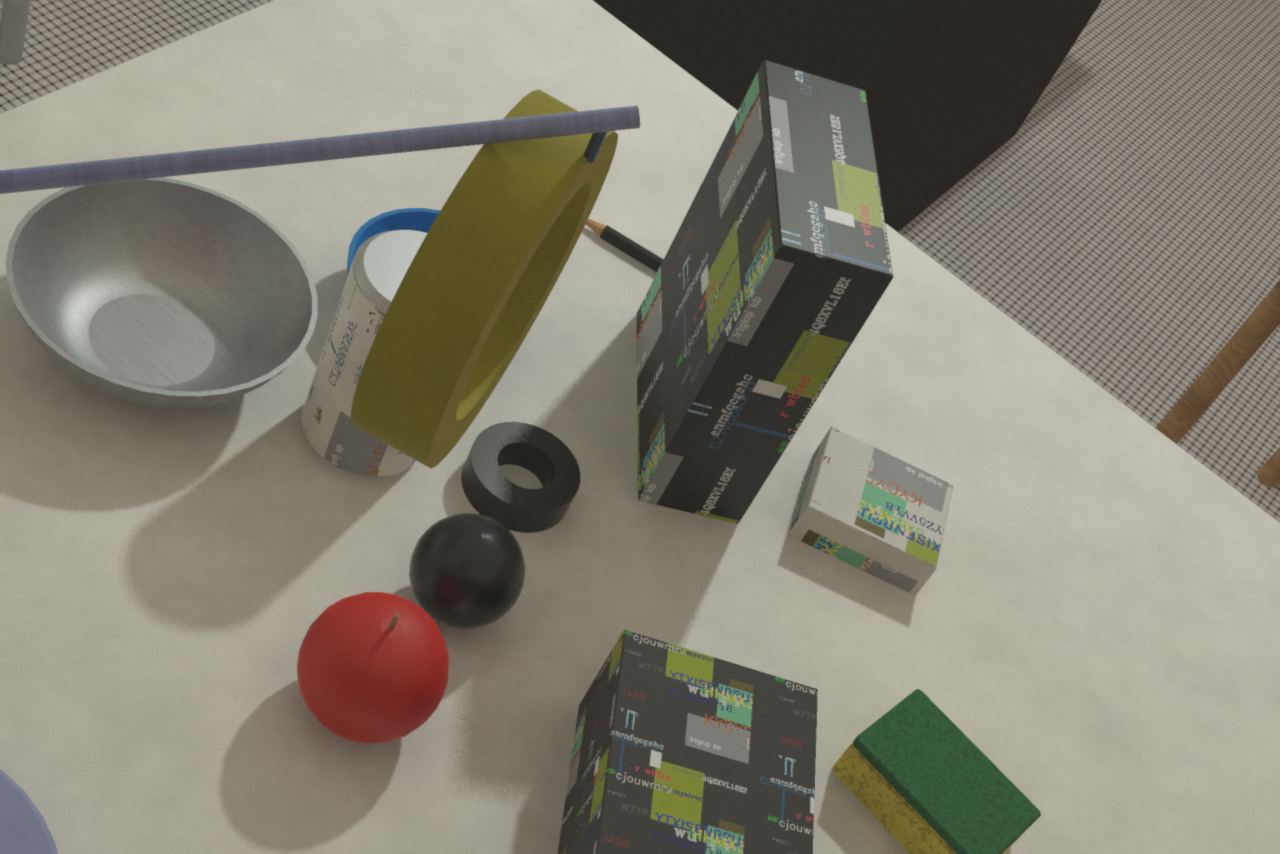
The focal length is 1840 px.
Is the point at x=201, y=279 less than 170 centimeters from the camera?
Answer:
Yes.
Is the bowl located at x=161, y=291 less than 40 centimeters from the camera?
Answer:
No.
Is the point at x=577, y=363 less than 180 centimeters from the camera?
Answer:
Yes.
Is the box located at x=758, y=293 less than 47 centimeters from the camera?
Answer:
No.
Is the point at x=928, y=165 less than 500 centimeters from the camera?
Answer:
Yes.
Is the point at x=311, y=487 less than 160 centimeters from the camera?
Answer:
Yes.
